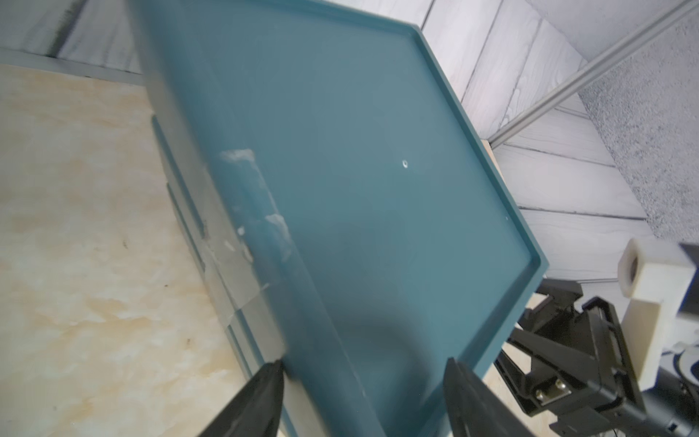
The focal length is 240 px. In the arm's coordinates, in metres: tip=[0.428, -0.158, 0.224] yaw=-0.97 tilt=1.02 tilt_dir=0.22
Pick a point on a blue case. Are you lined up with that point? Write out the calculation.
Blue case: pixel (370, 258)
Going straight down, the gripper lands at: (355, 370)
Error right in the picture ~ 0.002 m
Error up in the picture ~ 0.041 m
Picture right, in the arm's axes = (cos(yaw), sin(yaw)) = (cos(-0.97), sin(-0.97)) = (0.565, -0.825)
Picture up, in the arm's axes = (-sin(yaw), cos(yaw)) = (0.825, 0.565)
Move = error right * picture right + error up * picture up = 0.002 * (0.565, -0.825) + 0.041 * (0.825, 0.565) = (0.035, 0.022) m
Goal = tip + move = (0.428, -0.158) + (0.035, 0.022) = (0.463, -0.136) m
Distance to move = sqrt(0.035**2 + 0.022**2) = 0.041 m
Lined up (within 0.02 m)? 0.041 >= 0.02, so no
